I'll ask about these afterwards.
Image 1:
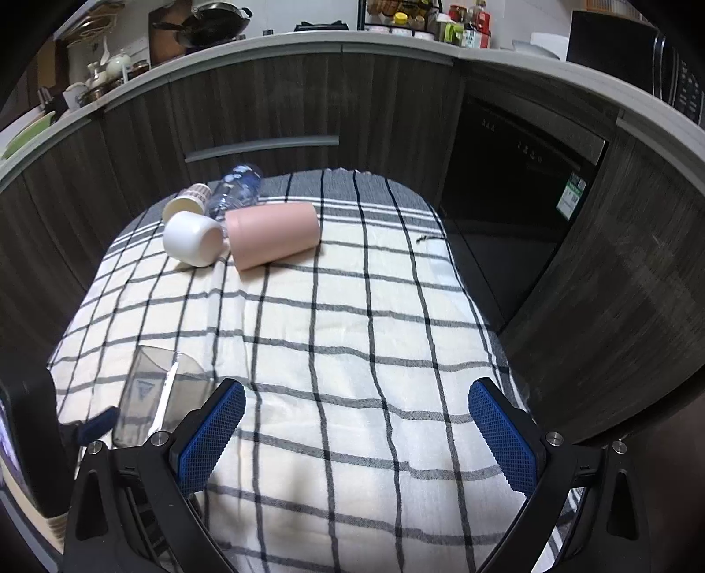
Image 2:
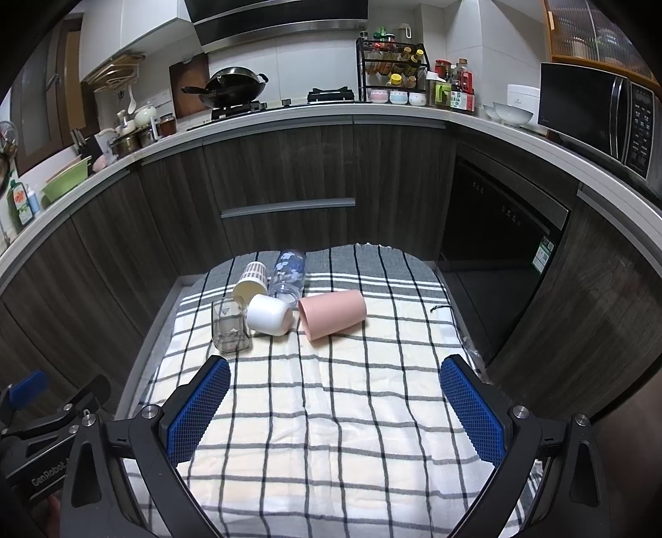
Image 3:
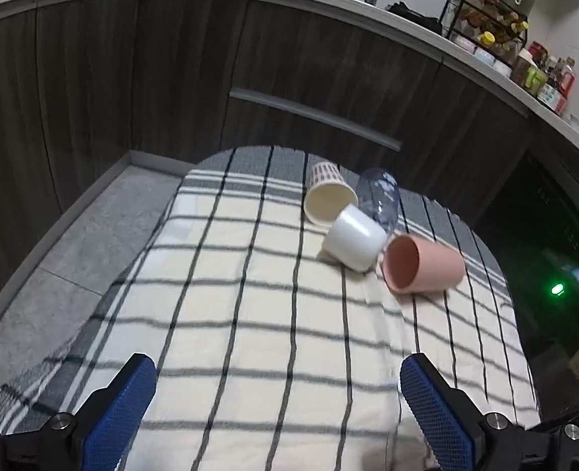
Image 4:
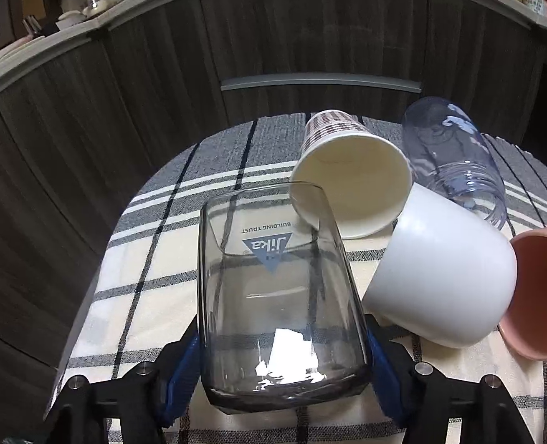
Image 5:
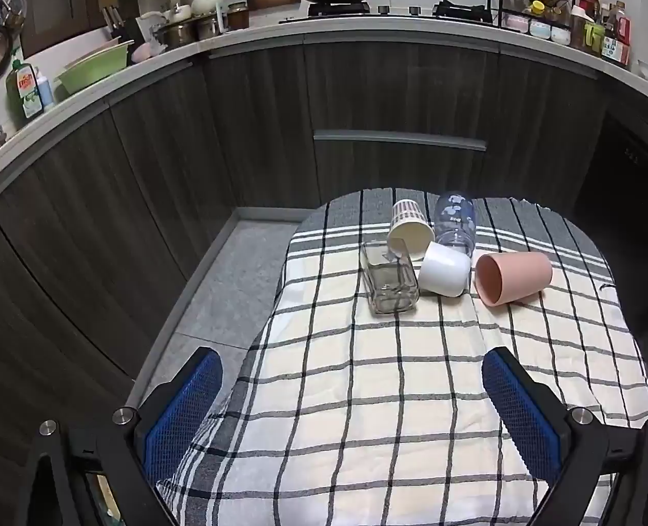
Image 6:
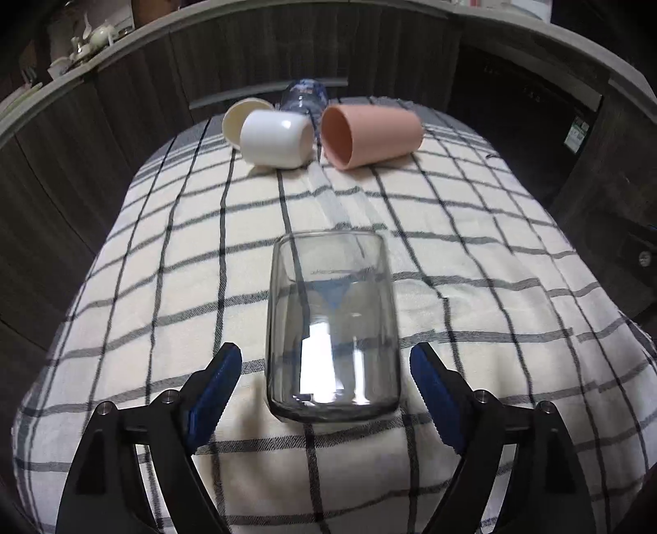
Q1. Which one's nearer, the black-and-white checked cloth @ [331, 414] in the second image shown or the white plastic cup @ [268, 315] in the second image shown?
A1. The black-and-white checked cloth

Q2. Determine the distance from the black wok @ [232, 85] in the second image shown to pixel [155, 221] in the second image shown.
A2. Approx. 29.5 inches

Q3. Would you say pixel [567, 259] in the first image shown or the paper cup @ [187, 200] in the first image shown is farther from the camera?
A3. Pixel [567, 259] in the first image shown

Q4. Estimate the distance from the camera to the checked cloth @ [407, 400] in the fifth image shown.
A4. Approx. 13.1 inches

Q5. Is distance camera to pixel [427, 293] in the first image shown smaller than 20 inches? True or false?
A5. True

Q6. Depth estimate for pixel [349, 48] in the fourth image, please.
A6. Approx. 22.1 inches

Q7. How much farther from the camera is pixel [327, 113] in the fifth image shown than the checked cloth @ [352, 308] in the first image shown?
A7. 27.0 inches

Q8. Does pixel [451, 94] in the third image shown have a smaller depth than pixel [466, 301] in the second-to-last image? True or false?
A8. False

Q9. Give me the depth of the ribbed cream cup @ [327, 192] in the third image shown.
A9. Approx. 16.6 inches

